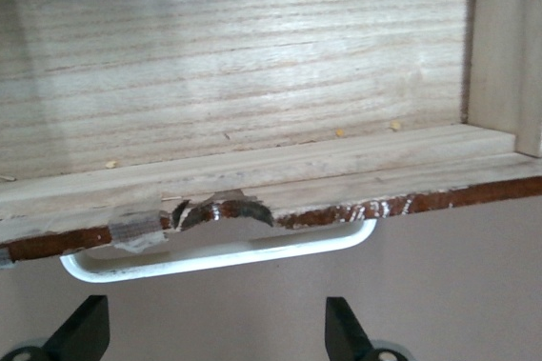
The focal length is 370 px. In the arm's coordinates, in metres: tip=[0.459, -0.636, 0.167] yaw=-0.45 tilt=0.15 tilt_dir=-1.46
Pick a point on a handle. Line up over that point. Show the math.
Handle: pixel (218, 254)
Spot straight below the gripper: (215, 258)
Error right in the picture ≈ 0.002 m
Error up in the picture ≈ 0.014 m
Picture right, in the arm's axes = (cos(yaw), sin(yaw)) = (cos(-0.45), sin(-0.45)) = (0.900, -0.435)
Picture up, in the arm's axes = (-sin(yaw), cos(yaw)) = (0.435, 0.900)
Move = error right * picture right + error up * picture up = 0.002 * (0.900, -0.435) + 0.014 * (0.435, 0.900) = (0.008, 0.012) m
New position = tip + move = (0.459, -0.636) + (0.008, 0.012) = (0.467, -0.624) m
Distance to move = sqrt(0.008^2 + 0.012^2) = 0.014 m
Lined up to begin with (within 0.02 m)? 0.014 < 0.02, so yes
